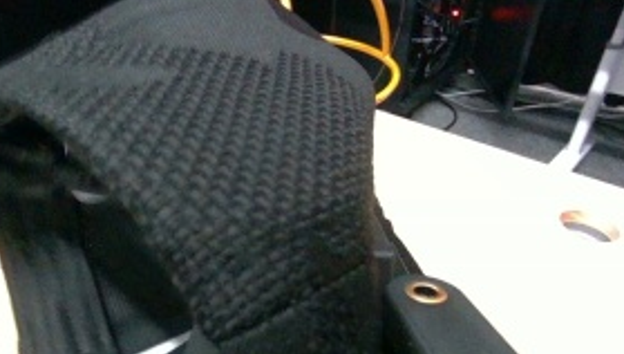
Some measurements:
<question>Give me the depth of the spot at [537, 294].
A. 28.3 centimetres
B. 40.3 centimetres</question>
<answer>B.</answer>
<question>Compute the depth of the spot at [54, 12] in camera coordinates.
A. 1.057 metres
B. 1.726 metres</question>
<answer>A.</answer>
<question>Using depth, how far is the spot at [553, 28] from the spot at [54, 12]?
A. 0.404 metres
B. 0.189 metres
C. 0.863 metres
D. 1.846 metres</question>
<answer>D.</answer>
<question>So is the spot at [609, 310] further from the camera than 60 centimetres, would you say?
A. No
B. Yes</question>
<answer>A.</answer>
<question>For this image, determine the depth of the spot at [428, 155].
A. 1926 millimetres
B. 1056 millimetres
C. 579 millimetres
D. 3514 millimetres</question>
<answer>C.</answer>
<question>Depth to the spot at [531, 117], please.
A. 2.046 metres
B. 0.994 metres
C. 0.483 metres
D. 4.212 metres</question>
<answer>A.</answer>
